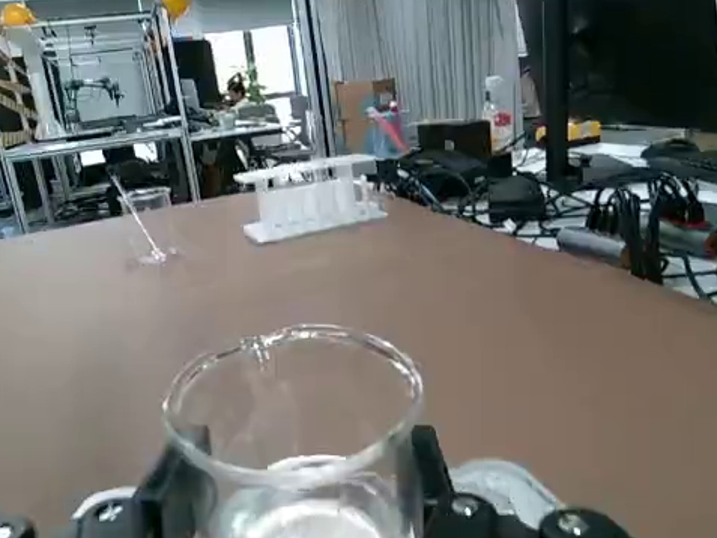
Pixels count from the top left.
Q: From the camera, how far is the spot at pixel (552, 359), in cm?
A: 45 cm
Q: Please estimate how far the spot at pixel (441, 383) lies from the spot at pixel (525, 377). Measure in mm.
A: 61 mm
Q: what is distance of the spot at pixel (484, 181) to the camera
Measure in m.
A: 0.99 m
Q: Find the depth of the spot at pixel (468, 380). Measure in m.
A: 0.43 m
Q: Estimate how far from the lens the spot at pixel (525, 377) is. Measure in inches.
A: 17 in
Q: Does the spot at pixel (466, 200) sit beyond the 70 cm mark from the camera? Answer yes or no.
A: Yes
